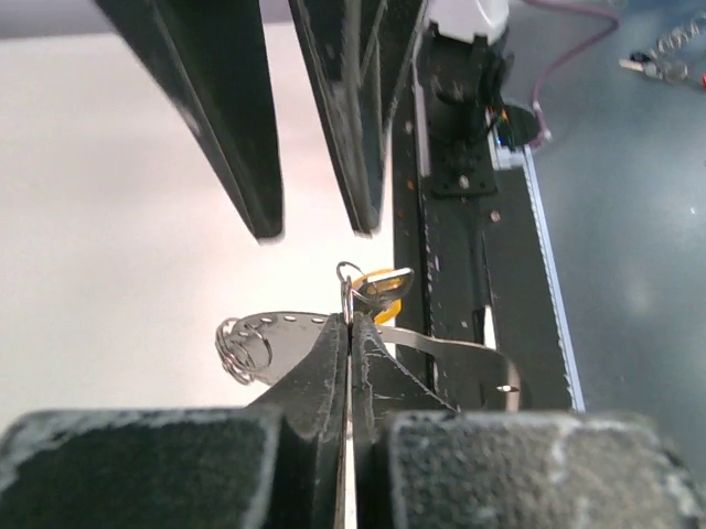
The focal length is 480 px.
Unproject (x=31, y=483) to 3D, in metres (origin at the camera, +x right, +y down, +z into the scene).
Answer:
(-0.021, 0.014, 0.031)

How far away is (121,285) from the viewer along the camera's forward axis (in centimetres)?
51.5

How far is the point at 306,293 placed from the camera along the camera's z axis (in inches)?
19.38

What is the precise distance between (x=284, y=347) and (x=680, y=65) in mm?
687

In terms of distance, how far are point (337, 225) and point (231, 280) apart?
13.0 centimetres

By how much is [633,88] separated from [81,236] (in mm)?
701

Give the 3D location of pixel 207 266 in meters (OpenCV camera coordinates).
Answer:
(-0.159, 0.002, 0.519)

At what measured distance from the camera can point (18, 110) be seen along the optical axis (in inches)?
26.59

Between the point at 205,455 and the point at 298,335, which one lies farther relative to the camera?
the point at 298,335

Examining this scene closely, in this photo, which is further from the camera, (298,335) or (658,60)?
(658,60)

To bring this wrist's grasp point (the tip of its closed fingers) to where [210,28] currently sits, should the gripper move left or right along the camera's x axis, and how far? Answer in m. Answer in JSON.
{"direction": "left", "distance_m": 0.032}

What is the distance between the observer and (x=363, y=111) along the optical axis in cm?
11.1

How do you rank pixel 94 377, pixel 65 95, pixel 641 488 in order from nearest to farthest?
pixel 641 488
pixel 94 377
pixel 65 95

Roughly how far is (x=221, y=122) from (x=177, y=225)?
470 millimetres

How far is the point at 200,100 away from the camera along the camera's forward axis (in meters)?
0.109

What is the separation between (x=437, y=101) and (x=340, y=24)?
46.2cm

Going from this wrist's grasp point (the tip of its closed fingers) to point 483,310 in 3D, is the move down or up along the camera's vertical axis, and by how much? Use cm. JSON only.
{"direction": "down", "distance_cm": 2.6}

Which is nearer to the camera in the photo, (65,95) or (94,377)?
(94,377)

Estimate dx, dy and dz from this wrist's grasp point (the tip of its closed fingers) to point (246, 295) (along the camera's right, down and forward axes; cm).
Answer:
(-11.1, 1.4, 34.7)

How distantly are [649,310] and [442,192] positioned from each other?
0.772 ft

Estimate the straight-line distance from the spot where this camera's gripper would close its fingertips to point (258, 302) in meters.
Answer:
0.356

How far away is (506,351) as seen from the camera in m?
0.439

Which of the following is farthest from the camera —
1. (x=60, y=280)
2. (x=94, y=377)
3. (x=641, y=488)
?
(x=60, y=280)

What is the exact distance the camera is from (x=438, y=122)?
21.44 inches

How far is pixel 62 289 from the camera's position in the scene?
51.9cm

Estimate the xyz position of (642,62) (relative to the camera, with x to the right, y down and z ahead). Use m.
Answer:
(0.377, -0.264, 0.611)

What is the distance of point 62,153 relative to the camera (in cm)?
62.4
